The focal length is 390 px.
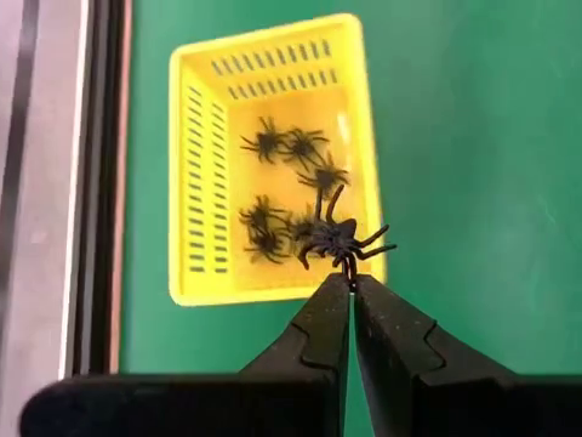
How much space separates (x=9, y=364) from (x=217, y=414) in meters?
1.624

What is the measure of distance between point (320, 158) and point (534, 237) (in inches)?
5.43

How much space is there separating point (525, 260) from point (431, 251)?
0.054 m

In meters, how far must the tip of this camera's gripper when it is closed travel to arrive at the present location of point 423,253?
0.143

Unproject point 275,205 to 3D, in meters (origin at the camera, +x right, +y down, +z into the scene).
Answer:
(-0.010, -0.008, 0.262)

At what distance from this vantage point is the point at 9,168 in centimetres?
145.9

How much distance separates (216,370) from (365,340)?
0.198 metres

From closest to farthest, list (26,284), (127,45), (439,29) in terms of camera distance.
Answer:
(439,29) < (127,45) < (26,284)

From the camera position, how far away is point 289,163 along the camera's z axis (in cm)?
26.5

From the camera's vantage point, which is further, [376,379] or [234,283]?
[234,283]

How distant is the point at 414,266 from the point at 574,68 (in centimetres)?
15.7

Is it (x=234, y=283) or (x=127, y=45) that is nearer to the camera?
(x=234, y=283)

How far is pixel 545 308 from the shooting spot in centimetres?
21.3

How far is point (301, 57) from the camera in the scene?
24.2cm

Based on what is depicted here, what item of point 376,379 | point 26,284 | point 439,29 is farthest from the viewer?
point 26,284

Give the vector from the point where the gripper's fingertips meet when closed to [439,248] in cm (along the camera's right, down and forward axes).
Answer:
(7.4, -0.2, 12.6)

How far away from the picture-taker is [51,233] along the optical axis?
1.347 meters

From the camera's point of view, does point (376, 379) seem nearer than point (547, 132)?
Yes

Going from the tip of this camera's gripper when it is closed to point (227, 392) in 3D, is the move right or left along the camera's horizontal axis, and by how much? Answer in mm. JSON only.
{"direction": "left", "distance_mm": 23}

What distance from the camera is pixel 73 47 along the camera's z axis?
1475 mm

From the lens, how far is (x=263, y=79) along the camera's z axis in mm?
261

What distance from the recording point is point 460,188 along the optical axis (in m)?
0.237

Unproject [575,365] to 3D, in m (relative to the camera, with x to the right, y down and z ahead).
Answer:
(0.157, 0.081, 0.204)

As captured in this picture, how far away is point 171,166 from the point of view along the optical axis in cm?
22.6

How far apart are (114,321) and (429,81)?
0.896ft

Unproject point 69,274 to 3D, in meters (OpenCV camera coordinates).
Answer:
(-0.159, 0.041, 0.292)

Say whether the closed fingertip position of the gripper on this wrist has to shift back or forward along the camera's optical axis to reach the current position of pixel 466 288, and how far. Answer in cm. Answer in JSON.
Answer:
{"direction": "forward", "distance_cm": 11.8}
